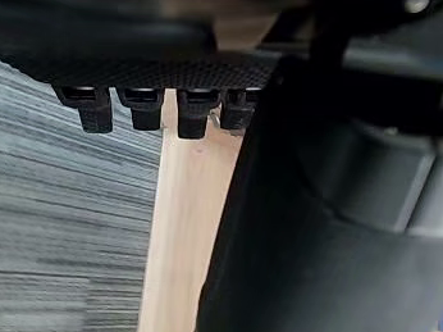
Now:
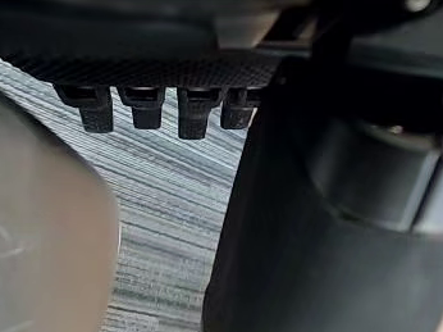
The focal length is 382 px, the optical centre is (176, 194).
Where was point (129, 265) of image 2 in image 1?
[58, 239]
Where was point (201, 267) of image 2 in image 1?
[122, 232]
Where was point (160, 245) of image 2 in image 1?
[83, 218]
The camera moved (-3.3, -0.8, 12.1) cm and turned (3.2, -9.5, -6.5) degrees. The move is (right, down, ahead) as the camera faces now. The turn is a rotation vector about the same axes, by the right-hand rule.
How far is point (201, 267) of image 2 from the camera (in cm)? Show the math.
Same point in image 1: (122, 232)
Lens distortion: small
Corrected for the turn = (122, 232) rotated by (-3.2, 9.5, 6.5) degrees = (180, 250)
Shift in x = 180 − 201 = -21 px
Pixels from centre = 180 − 176 = 4 px
Depth = (focal length × move right − pixels from centre × move ahead) ÷ shift = (382 × (-3.3) − 4 × 12.1) ÷ (-21) = (-1260.6 − 48.4) ÷ (-21) = -1309 ÷ (-21) = 62.3 cm
